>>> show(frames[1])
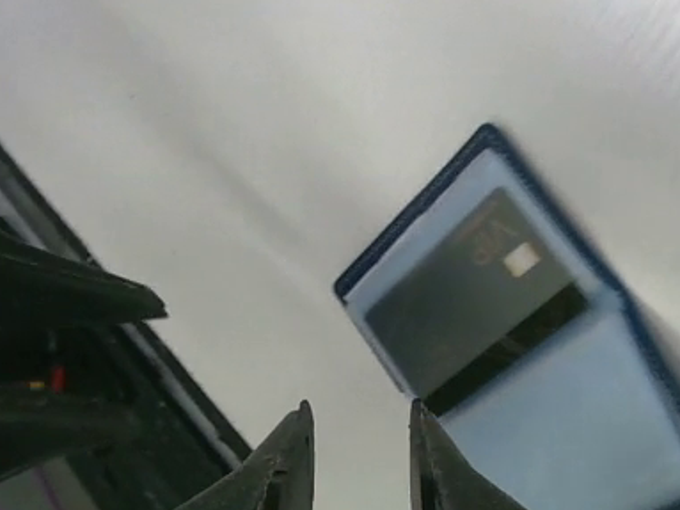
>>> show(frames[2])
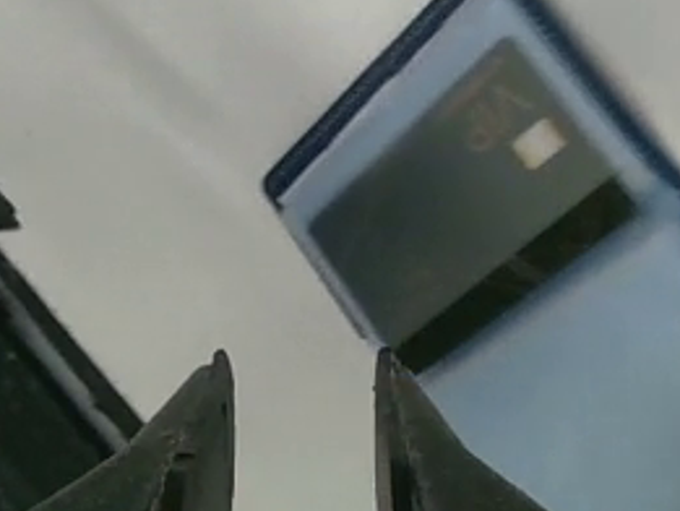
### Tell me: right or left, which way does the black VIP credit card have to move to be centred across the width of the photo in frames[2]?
Left.

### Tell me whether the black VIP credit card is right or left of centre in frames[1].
Right.

